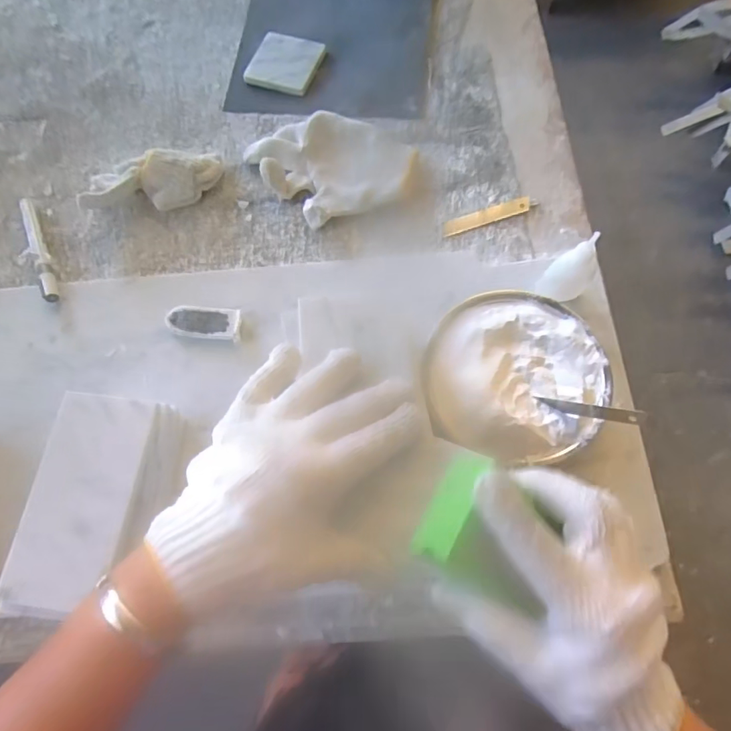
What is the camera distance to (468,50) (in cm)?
60.2

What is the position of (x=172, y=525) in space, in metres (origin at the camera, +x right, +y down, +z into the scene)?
(-0.101, 0.084, 0.264)

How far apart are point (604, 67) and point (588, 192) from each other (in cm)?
60.0

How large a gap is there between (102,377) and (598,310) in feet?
1.537

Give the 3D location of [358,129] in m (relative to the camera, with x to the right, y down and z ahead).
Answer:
(-0.008, -0.257, 0.553)

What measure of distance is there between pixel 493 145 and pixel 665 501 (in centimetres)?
112.9

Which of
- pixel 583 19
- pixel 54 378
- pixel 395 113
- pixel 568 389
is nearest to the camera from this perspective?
pixel 568 389

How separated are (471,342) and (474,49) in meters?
0.400

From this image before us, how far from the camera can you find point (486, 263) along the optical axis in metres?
0.504

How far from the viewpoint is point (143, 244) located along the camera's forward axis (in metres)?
0.534

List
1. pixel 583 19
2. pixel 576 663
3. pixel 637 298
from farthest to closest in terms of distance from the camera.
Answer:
pixel 583 19, pixel 637 298, pixel 576 663

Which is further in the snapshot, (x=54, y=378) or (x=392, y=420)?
(x=54, y=378)

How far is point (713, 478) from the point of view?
125.9cm

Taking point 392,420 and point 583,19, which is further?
point 583,19

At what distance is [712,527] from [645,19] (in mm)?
1507

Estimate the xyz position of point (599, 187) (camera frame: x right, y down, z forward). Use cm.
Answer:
(61.7, -46.9, 133.8)

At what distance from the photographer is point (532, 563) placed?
245mm

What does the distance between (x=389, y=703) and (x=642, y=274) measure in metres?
1.278

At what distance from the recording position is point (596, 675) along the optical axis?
246 mm

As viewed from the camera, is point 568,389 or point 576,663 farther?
point 568,389

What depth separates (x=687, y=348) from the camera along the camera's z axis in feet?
4.390

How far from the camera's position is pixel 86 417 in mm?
391

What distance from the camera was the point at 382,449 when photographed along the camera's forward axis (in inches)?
11.49
